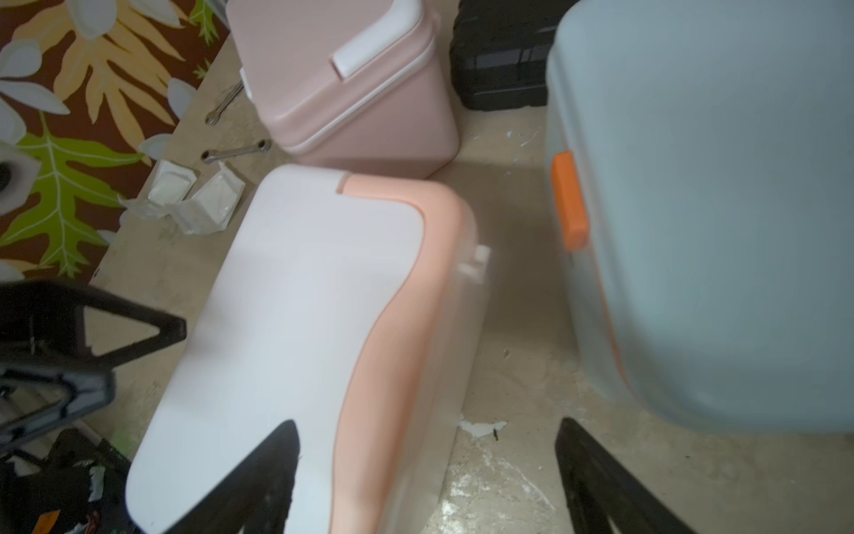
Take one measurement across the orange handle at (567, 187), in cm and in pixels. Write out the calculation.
True span: about 4.9 cm
Opposite edges: (561, 153), (578, 249)
Span in pixels = sqrt((578 - 561)^2 + (249 - 153)^2) = 97 px
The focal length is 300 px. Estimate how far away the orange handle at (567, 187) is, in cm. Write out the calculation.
Distance = focal length * true span / span in pixels = 300 * 4.9 / 97 = 15.2 cm
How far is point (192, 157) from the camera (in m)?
0.53
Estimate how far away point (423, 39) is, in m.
0.23
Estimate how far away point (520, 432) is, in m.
0.25
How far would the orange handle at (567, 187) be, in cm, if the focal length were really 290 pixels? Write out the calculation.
Distance = focal length * true span / span in pixels = 290 * 4.9 / 97 = 14.6 cm
